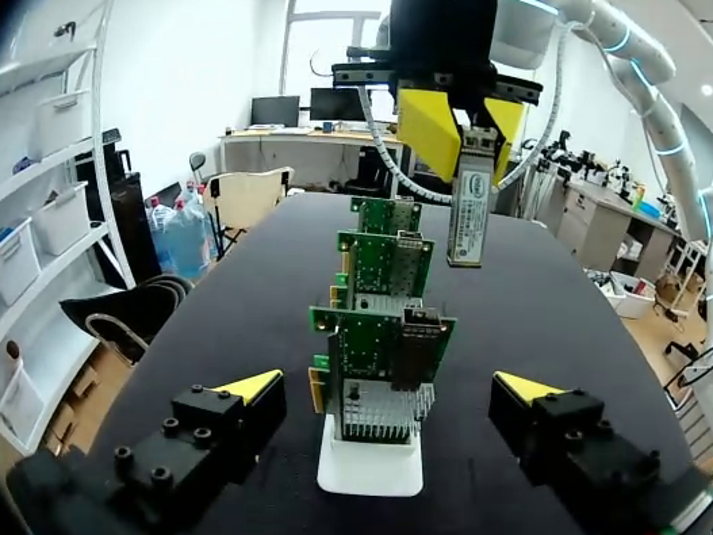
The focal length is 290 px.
- Can you tell how far the boards near (382,346) is from the camera? (Unit: cm) Roughly is fine.
- Roughly 13 cm
- Is the stand near (370,469) in front of the module near (467,211), as seen from the camera? Return a boolean.
- False
- Guess how far pixel (341,198) is from the lens. (Unit: cm) Roughly is fine.
- Roughly 70 cm
- How much extra depth does pixel (520,160) have over pixel (487,136)? (Unit: cm) Roughly is fine.
- Roughly 211 cm
- What's the camera's distance to pixel (344,505)? (Unit: cm) Roughly is fine.
- Roughly 15 cm
- What's the depth to pixel (328,161)? (Unit: cm) Roughly is fine.
- Roughly 293 cm
